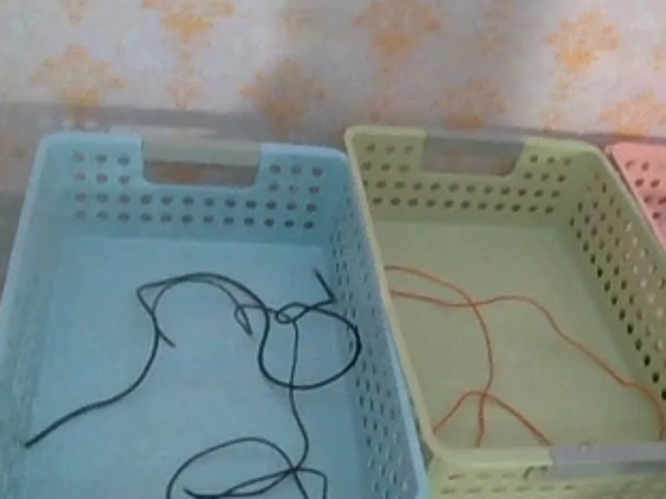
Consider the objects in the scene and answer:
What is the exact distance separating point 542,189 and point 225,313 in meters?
0.277

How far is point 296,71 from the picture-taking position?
1.985 ft

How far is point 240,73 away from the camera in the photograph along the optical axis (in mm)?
600

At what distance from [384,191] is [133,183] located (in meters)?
0.189

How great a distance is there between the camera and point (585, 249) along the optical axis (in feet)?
2.160

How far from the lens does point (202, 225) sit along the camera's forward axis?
0.612 metres

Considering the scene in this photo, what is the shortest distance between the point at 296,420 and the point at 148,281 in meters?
0.149

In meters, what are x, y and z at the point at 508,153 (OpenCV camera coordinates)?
(0.136, -0.074, 0.649)

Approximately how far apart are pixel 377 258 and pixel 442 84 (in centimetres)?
18.2

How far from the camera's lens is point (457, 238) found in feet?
2.192

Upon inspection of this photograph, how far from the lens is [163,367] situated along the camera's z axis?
0.529 m

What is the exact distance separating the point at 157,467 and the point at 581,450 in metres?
0.233

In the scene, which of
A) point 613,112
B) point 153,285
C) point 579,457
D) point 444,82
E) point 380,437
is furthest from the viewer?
point 613,112

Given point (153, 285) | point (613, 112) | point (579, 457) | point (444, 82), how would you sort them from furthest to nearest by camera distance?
point (613, 112) → point (444, 82) → point (153, 285) → point (579, 457)

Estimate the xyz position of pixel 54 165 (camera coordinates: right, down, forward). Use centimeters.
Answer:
(-18.3, -5.5, 55.9)

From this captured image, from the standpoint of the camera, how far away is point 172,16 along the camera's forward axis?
1.849ft

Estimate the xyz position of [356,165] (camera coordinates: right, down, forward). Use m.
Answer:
(0.016, -0.057, 0.581)

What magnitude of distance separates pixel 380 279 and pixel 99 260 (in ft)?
0.692

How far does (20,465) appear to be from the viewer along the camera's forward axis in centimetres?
45.5

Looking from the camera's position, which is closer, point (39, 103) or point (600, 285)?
point (39, 103)

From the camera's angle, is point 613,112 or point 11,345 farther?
point 613,112

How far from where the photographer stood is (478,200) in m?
0.671

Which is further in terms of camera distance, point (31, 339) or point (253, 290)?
point (253, 290)
